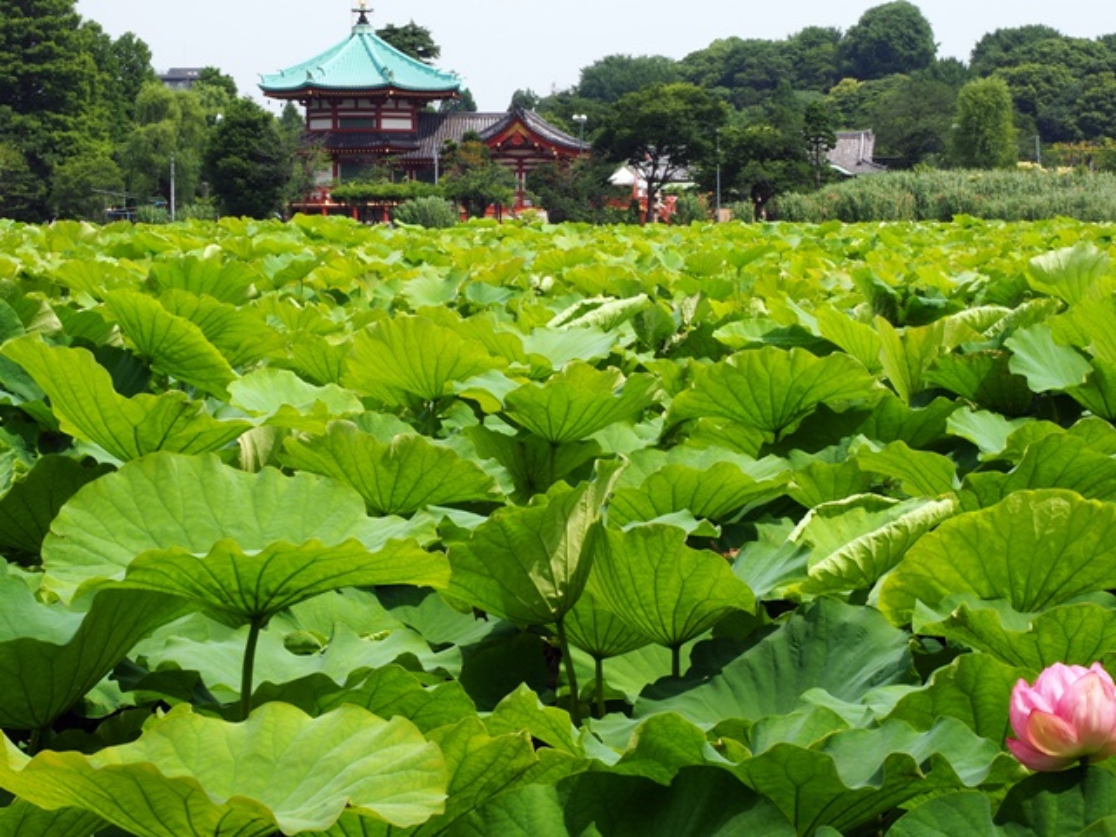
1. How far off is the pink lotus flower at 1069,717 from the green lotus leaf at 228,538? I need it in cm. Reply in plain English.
The distance of the green lotus leaf at 228,538 from the pink lotus flower at 1069,717 is about 115cm.
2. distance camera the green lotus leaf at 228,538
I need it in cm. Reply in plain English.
From the viewpoint of this photo, the green lotus leaf at 228,538 is 286cm away.
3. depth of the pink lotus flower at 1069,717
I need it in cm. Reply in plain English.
The pink lotus flower at 1069,717 lies at roughly 282cm from the camera.
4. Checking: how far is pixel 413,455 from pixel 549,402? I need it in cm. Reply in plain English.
The real-world distance between pixel 413,455 and pixel 549,402 is approximately 20cm.
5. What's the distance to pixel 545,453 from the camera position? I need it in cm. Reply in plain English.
Pixel 545,453 appears at a camera distance of 302cm.
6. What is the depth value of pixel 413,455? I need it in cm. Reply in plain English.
Looking through the camera, pixel 413,455 is about 295cm away.
